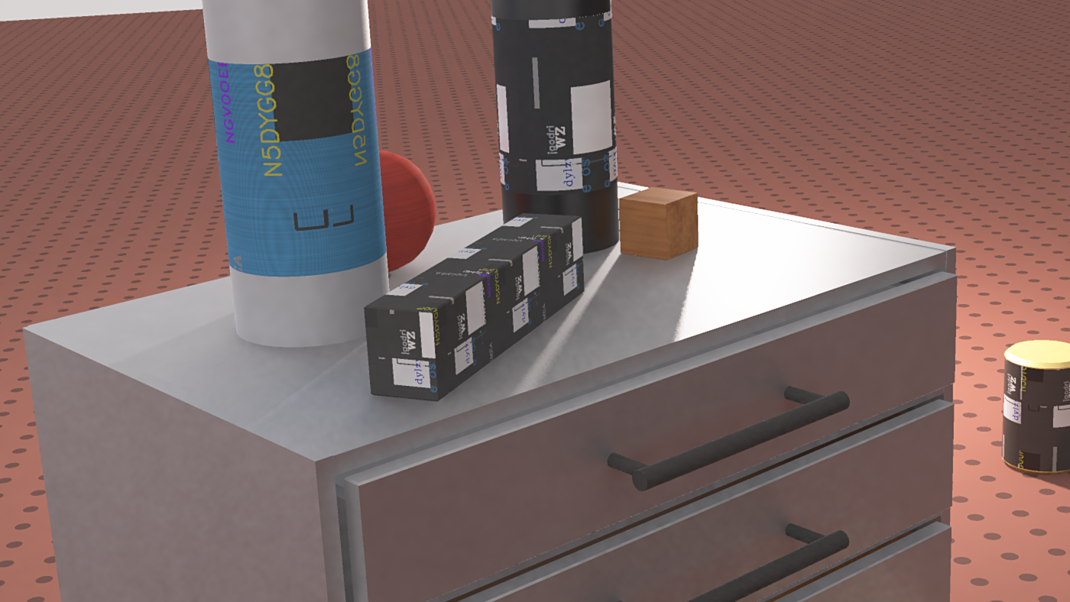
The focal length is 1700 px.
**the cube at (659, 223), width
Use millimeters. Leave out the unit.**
50

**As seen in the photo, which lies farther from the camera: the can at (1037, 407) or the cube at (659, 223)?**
can

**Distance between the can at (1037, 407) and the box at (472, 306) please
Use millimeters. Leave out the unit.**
858

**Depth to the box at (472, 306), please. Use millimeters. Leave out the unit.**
858

